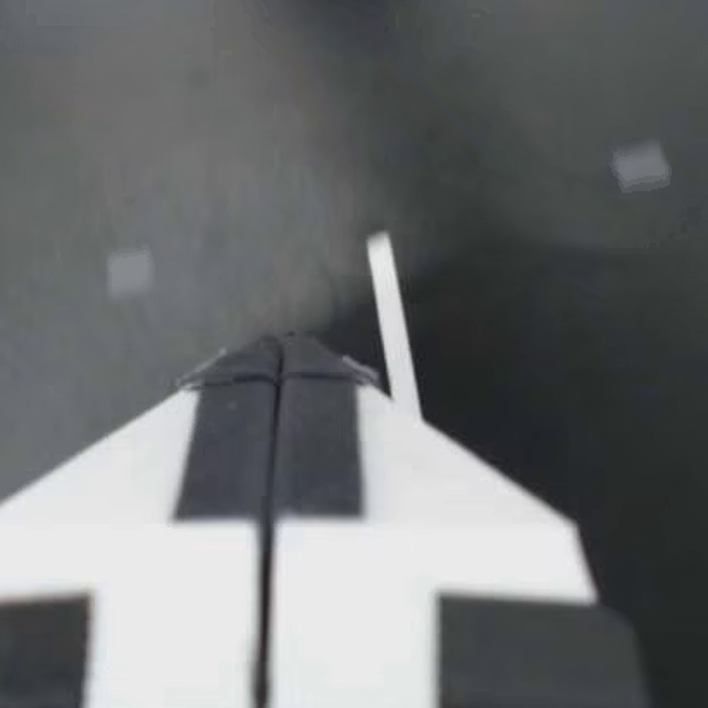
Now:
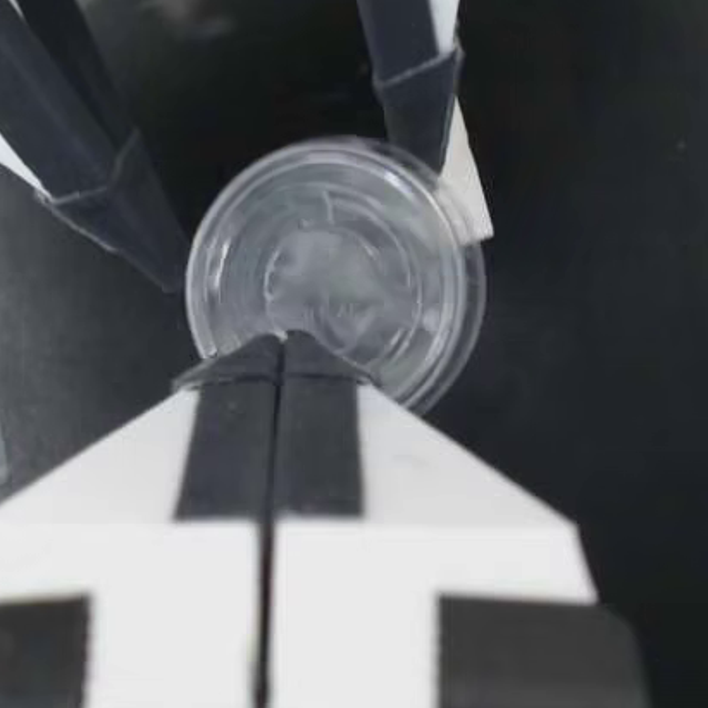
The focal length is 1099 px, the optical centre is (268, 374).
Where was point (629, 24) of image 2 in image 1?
[524, 466]
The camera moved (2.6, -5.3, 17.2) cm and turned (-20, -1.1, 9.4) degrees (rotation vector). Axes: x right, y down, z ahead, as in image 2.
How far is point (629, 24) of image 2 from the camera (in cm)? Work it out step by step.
In image 1: (524, 466)
Lens distortion: small
Without the rotation = (524, 466) rotated by (20, 1.1, -9.4) degrees = (537, 28)
Parallax in x = 537 - 629 = -92 px
Pixels from centre = 537 - 268 = 269 px
Depth = (focal length * move right - pixels from centre * move ahead) / parallax = (1099 * 2.6 - 269 * 17.2) / (-92) = (2857.4 - 4626.8) / (-92) = -1769.4 / (-92) = 19.2 cm
